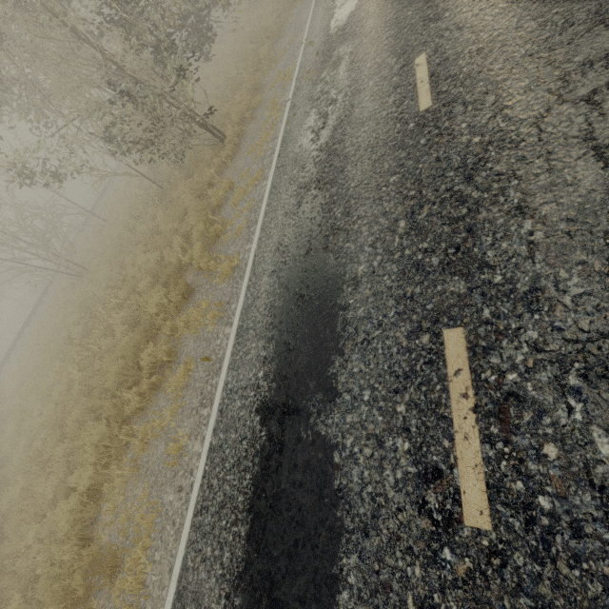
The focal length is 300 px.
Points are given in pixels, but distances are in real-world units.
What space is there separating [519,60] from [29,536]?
42.2 feet

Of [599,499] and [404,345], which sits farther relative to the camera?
[404,345]

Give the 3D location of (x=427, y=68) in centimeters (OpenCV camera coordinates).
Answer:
(195, -374, 481)

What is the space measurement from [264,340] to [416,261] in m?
2.46

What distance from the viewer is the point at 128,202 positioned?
65.7ft

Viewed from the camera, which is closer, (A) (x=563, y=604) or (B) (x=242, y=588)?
(A) (x=563, y=604)

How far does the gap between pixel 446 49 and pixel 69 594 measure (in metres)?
10.3

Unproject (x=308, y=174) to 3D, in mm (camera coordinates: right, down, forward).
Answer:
(83, -2526, 5922)

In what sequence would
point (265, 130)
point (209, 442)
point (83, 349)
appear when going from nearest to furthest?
point (209, 442), point (265, 130), point (83, 349)

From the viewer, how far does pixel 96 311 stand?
11.8 metres

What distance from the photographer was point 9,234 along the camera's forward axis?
1631 centimetres

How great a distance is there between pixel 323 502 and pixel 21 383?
19.4 meters

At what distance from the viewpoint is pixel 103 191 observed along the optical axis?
31.6 m

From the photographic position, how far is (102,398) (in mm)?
7801

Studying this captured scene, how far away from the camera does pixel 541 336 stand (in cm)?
234

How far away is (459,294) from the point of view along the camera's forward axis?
2.90 metres

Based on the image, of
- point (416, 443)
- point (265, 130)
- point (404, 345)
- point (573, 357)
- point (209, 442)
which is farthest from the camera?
point (265, 130)

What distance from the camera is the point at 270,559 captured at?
3014 mm

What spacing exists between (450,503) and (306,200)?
15.8 feet

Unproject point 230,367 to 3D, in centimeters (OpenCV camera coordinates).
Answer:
(-120, 103, 496)

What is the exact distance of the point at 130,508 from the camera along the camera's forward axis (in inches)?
211

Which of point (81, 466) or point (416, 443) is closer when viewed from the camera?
point (416, 443)

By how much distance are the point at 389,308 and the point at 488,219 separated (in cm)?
131
